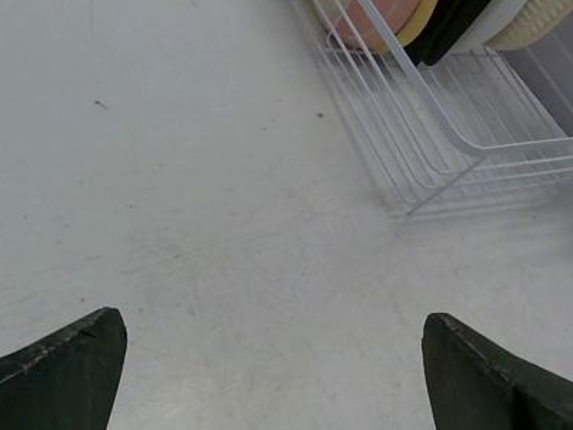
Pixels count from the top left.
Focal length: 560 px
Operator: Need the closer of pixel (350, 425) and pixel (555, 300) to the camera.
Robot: Pixel (350, 425)
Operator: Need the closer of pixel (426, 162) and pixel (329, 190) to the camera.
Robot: Pixel (329, 190)
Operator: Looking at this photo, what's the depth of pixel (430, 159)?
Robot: Around 58.6 centimetres
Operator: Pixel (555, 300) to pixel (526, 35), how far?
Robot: Around 28.5 centimetres
